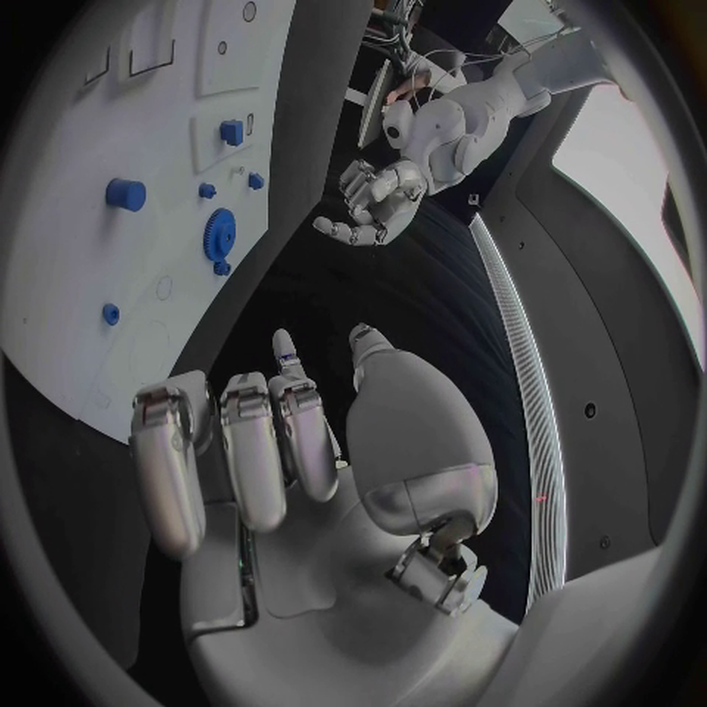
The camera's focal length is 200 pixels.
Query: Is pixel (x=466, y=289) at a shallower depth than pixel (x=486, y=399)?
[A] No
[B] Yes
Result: A
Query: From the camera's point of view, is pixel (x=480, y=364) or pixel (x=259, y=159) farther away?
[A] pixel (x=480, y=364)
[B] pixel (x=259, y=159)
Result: A
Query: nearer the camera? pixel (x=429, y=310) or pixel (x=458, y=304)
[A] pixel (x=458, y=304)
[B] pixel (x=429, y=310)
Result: B
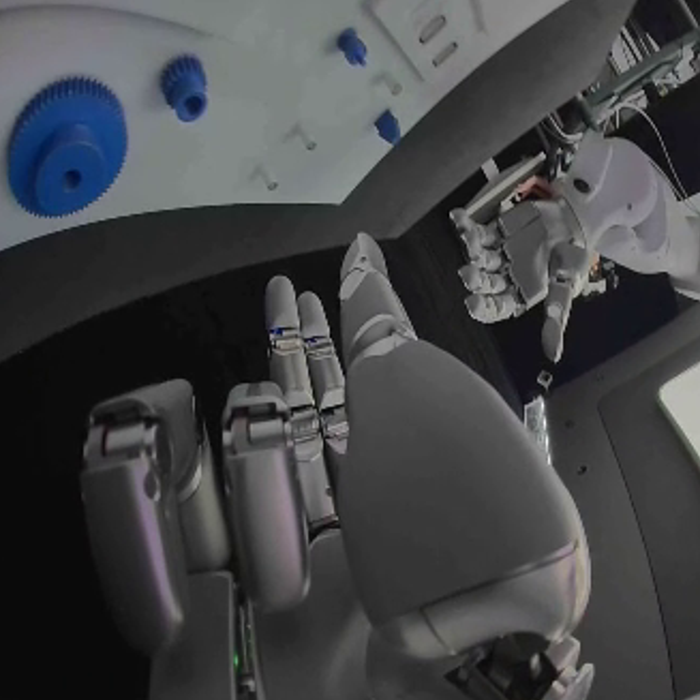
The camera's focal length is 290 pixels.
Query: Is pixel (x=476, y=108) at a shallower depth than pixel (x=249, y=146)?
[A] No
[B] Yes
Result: A
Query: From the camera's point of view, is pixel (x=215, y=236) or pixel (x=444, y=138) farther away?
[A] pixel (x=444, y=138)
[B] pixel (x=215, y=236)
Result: A
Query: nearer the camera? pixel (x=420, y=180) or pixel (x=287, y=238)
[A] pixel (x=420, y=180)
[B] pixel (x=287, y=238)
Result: B
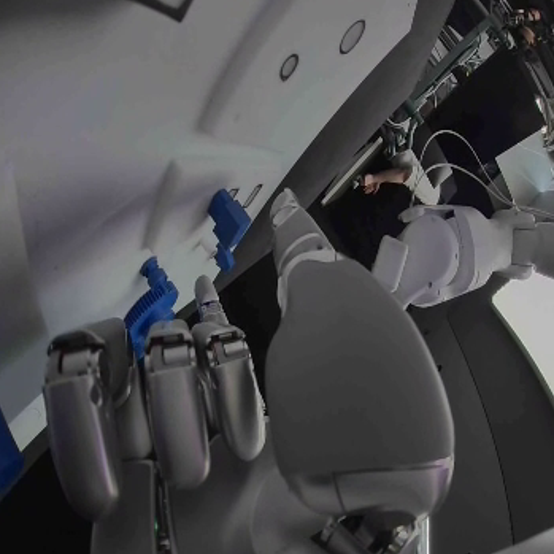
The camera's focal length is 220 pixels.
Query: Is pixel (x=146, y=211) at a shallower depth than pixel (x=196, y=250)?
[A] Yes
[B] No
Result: A
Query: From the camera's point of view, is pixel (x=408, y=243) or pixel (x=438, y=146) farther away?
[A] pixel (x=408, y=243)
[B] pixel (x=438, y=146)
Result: B
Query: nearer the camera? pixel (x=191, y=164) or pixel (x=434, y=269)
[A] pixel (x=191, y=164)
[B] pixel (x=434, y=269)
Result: A
